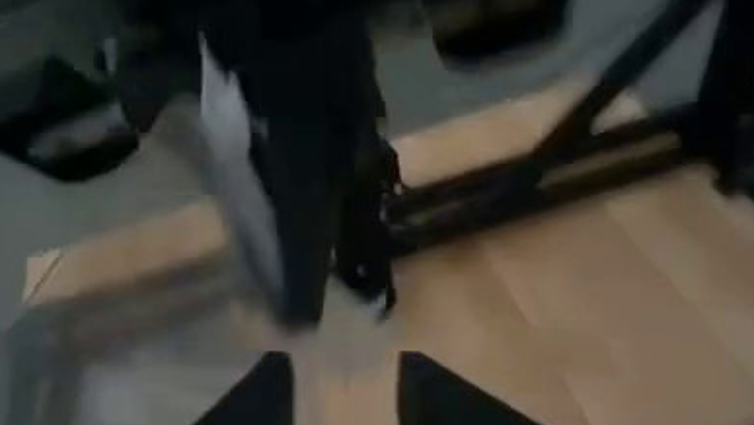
Determine the lateral and vertical displacement of the end effector required to align it with the bag at <225, 149> in the gripper's frame. The in-plane displacement between the gripper axis and the bag at <225, 149> amounts to 0.030 m to the left and 0.027 m up.
depth from camera for the bag at <225, 149> The distance between the lens and the bag at <225, 149> is 0.175 m.
